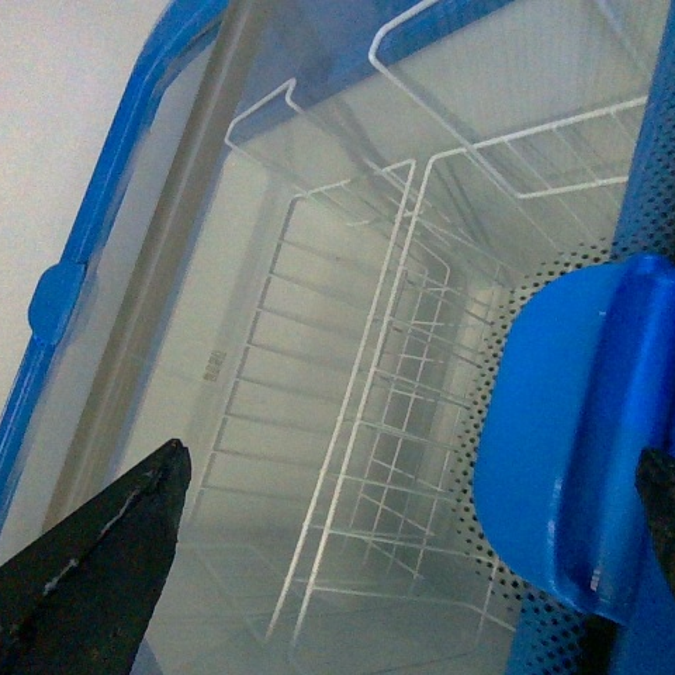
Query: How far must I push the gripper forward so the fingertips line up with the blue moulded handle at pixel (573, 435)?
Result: Approximately 1.2 cm.
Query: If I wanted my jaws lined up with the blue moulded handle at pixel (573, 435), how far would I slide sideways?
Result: 3.4 cm to the right.
